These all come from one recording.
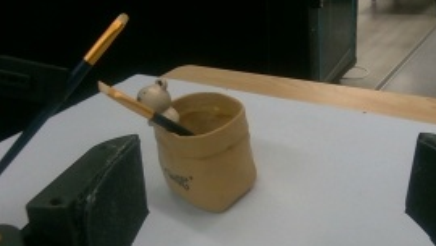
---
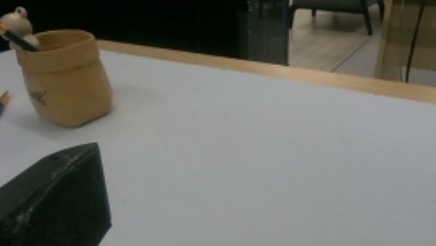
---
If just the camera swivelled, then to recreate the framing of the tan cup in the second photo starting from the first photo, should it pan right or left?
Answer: Right
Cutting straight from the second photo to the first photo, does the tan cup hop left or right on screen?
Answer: Right
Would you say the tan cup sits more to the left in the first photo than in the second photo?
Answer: No
